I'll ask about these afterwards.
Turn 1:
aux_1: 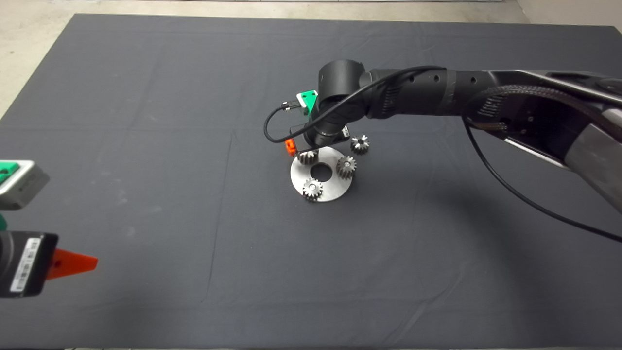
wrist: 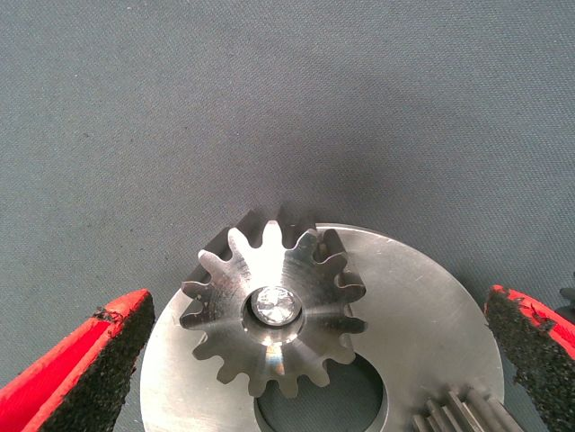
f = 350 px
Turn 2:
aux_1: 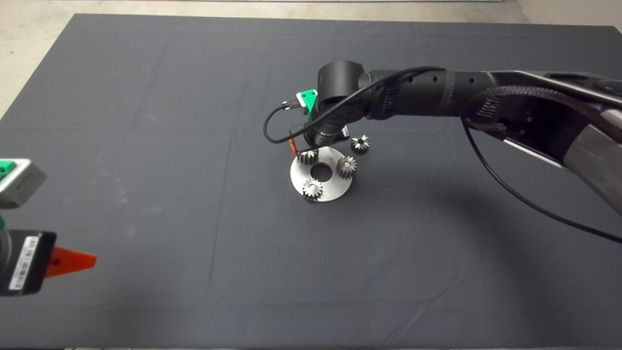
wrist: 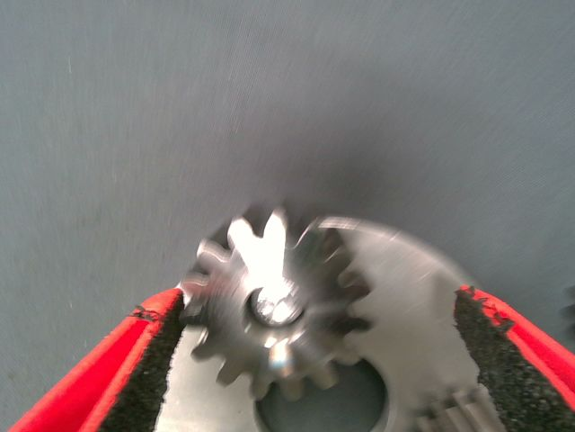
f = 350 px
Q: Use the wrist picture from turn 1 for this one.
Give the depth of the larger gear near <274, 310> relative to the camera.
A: 96 millimetres
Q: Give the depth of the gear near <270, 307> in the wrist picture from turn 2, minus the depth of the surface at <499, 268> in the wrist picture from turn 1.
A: -48 millimetres
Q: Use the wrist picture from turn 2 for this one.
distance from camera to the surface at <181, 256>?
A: 128 millimetres
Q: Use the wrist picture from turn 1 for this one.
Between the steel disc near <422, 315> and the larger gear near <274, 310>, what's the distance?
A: 56 millimetres
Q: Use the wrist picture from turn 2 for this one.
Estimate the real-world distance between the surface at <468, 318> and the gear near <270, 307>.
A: 49 millimetres
